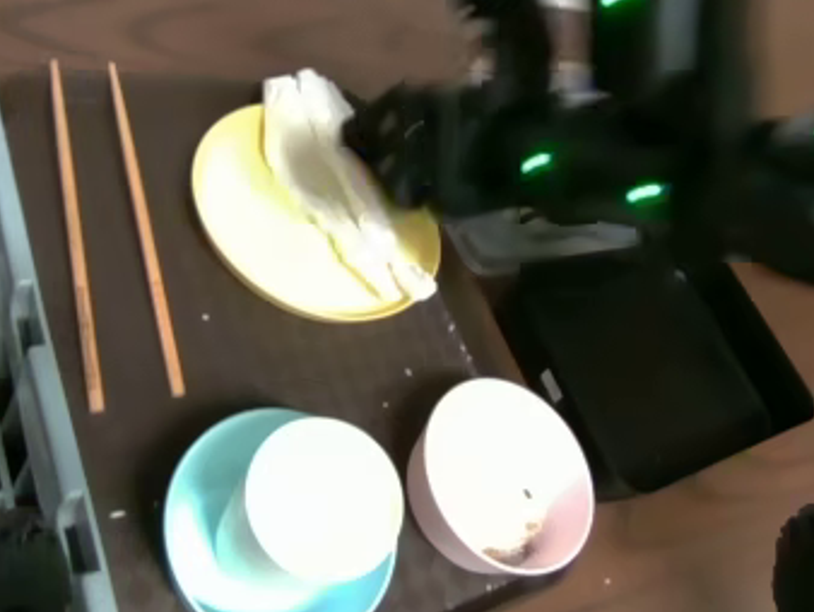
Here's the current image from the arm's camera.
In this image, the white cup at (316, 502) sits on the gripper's left.
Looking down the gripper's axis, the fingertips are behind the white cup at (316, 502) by 201 mm.
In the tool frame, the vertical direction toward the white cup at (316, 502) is down.
